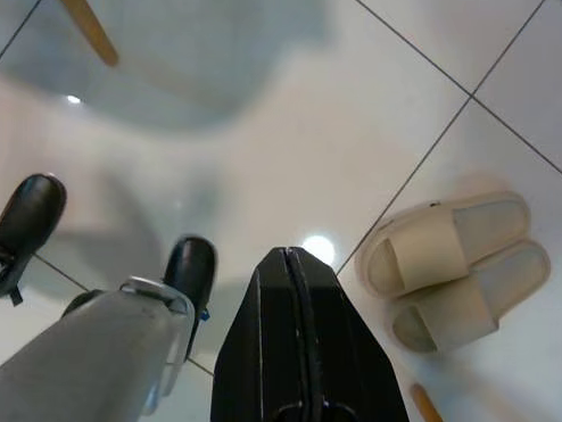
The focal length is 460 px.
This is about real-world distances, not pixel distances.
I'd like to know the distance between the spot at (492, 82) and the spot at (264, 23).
~0.345 m
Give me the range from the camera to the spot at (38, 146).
~0.633 m
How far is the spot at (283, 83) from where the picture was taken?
~0.657 m
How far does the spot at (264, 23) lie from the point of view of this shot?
~0.647 m
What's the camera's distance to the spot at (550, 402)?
~0.760 m
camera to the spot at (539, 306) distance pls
~0.728 m
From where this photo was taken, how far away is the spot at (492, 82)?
~0.691 m
